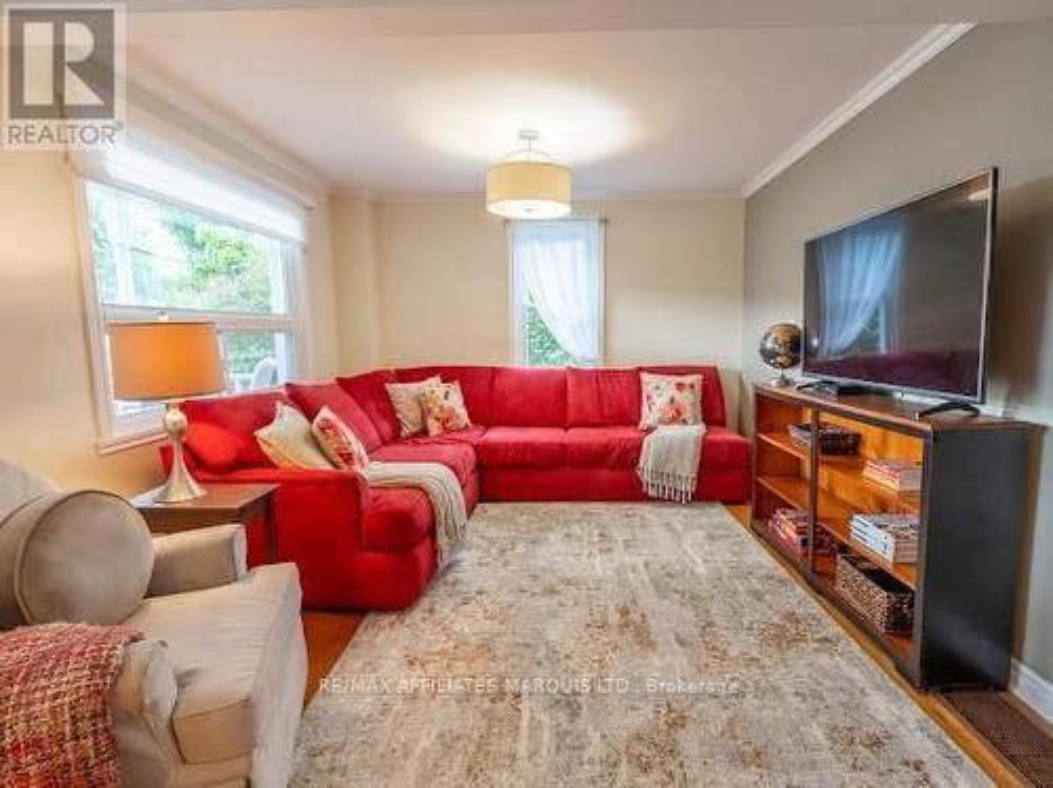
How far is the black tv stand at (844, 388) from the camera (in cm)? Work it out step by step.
Edge pixels: (797, 383), (881, 394)
Real span ≈ 38.1 cm
Span in pixels = √((881 - 797)² + (394 - 383)²) = 85 px
Focal length ≈ 550 px
Distance from the camera = focal length × real span / span in pixels = 550 × 38.1 / 85 = 246.5 cm
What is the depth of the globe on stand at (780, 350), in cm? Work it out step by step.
Edge pixels: (782, 321), (781, 386)
Real span ≈ 36.1 cm
Span in pixels = √((782 - 781)² + (386 - 321)²) = 65 px
Distance from the camera = focal length × real span / span in pixels = 550 × 36.1 / 65 = 305.5 cm
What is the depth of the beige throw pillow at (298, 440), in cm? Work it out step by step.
Edge pixels: (277, 401), (314, 470)
Real span ≈ 34.3 cm
Span in pixels = √((314 - 277)² + (470 - 401)²) = 78 px
Distance from the camera = focal length × real span / span in pixels = 550 × 34.3 / 78 = 241.9 cm
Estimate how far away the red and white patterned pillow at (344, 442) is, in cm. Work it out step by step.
Edge pixels: (316, 413), (362, 469)
Real span ≈ 34.2 cm
Span in pixels = √((362 - 316)² + (469 - 413)²) = 72 px
Distance from the camera = focal length × real span / span in pixels = 550 × 34.2 / 72 = 261.2 cm
